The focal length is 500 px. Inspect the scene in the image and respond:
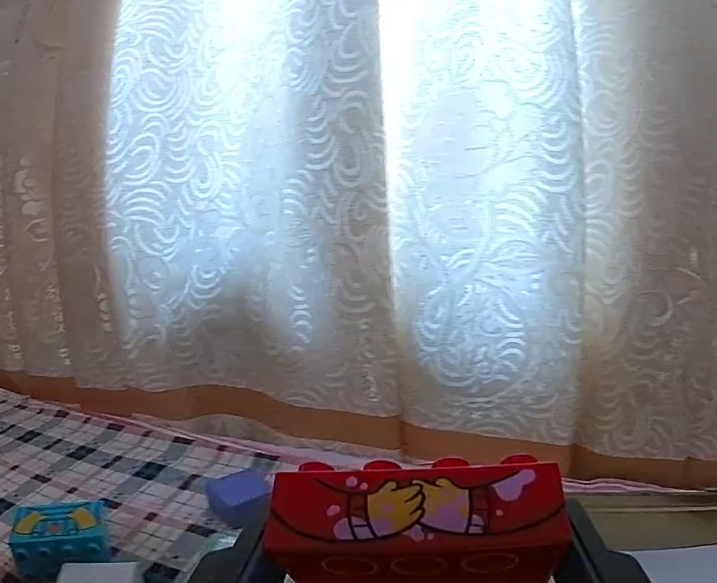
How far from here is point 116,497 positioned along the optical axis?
316mm

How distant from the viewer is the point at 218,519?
0.989ft

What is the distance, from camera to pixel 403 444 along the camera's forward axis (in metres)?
0.400

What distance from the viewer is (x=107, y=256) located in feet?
1.370

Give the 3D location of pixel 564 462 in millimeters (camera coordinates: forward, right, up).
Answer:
(360, 168, -136)

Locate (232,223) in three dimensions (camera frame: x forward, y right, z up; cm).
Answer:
(44.0, -11.5, 6.4)

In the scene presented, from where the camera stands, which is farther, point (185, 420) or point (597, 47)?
point (185, 420)

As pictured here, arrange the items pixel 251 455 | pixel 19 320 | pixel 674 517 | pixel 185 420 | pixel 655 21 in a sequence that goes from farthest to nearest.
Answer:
1. pixel 19 320
2. pixel 185 420
3. pixel 251 455
4. pixel 655 21
5. pixel 674 517

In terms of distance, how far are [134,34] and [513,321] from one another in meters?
0.412

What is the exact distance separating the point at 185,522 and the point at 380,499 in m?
0.262

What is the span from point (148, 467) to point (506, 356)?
30.1 centimetres

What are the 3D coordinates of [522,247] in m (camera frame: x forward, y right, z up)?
(0.330, 0.113, 0.033)

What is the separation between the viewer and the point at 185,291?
44.0cm

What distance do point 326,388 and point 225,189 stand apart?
7.92 inches

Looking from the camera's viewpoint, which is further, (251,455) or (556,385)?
(251,455)

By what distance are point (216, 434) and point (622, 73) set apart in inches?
18.18

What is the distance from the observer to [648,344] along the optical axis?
32.6cm

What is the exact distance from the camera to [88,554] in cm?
22.0

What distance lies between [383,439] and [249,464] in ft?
0.375

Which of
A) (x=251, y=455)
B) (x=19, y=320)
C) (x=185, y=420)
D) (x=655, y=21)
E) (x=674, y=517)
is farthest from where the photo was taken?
(x=19, y=320)

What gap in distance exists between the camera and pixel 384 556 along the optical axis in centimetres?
8.5

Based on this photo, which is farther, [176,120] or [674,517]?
[176,120]

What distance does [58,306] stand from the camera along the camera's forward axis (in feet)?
1.526
